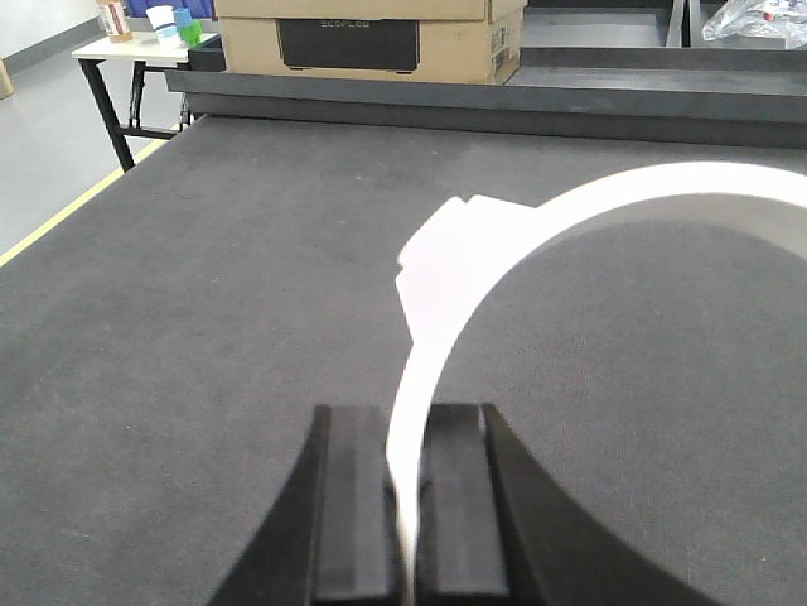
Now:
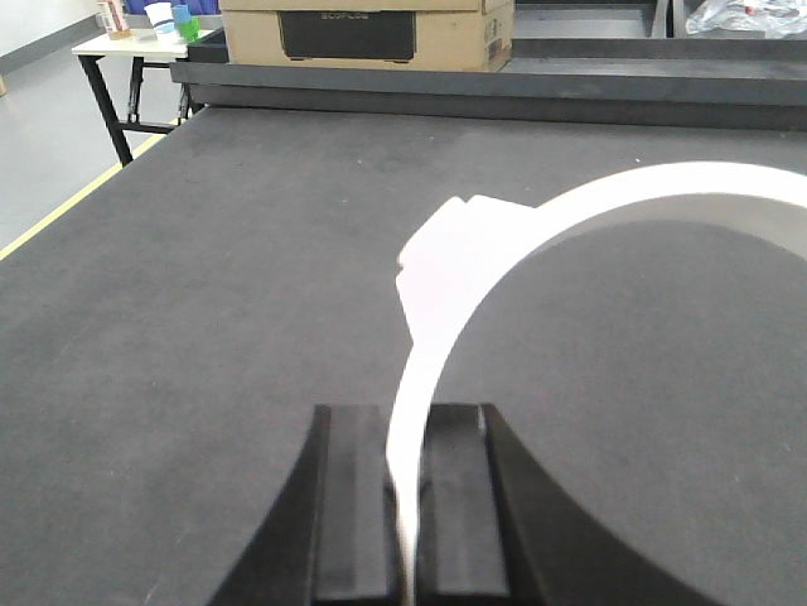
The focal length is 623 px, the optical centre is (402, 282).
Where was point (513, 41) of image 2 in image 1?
[522, 49]
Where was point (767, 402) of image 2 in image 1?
[794, 462]
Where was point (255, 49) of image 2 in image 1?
[253, 58]
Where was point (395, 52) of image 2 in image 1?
[397, 62]
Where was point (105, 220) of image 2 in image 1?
[92, 239]
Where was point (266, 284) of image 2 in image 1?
[255, 314]
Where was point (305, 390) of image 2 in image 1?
[291, 437]
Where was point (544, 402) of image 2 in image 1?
[549, 457]
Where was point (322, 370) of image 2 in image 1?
[310, 414]
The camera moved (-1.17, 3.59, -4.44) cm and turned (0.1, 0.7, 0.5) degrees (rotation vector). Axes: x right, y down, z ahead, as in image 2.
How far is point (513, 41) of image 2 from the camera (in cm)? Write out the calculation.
Match in image 1: (522, 49)
Lens distortion: small
Corrected for the turn = (522, 49) rotated by (-0.1, -0.7, -0.5) degrees = (512, 50)
Shift in y = 50 - 41 = 9 px, too small to triangulate
Depth by eye ≈ 121.6 cm
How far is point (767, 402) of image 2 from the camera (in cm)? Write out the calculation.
Match in image 1: (794, 462)
Lens distortion: small
Corrected for the turn = (794, 462) rotated by (-0.1, -0.7, -0.5) degrees = (785, 458)
Shift in y = 458 - 402 = 56 px
Pixels from centre = 458 - 282 = 176 px
Depth = (focal length * move down - pixels from centre * move ahead) / shift = (623 * 3.59 - 176 * (-4.44)) / 56 = (2236.57 - (-781.44)) / 56 = 3018.01 / 56 = 53.9 cm
